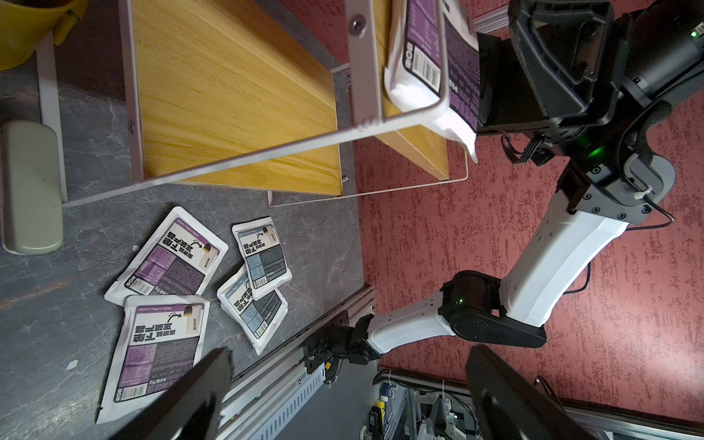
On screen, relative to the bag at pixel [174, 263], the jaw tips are lower.
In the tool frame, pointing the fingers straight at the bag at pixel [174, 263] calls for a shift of 9in left and 4in down.
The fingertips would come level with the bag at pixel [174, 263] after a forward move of 8in.
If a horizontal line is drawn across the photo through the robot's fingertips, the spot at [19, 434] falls below it.
